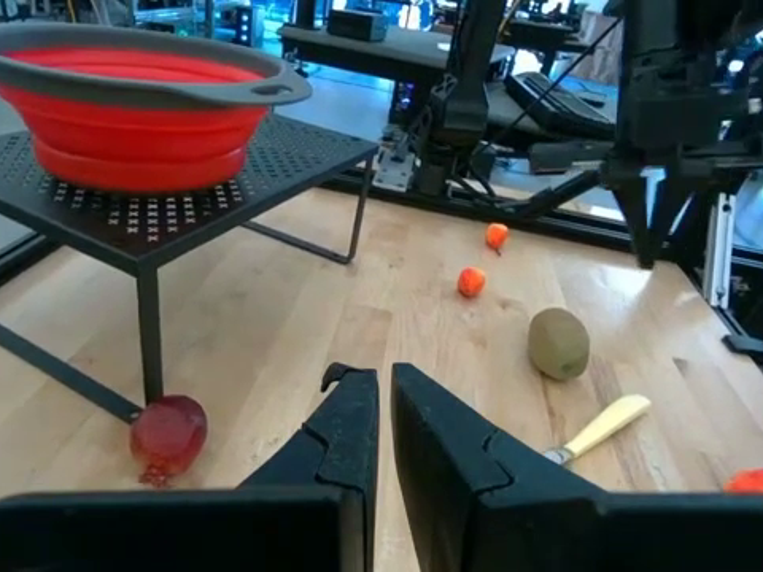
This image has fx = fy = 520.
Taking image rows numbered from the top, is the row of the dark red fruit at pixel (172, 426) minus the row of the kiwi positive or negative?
positive
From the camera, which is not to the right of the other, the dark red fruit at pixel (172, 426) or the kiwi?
the dark red fruit
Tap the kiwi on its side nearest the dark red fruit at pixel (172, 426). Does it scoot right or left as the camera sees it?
right
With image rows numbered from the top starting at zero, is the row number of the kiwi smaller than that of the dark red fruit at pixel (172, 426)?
yes
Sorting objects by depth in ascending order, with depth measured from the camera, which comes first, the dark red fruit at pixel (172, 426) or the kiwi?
the dark red fruit
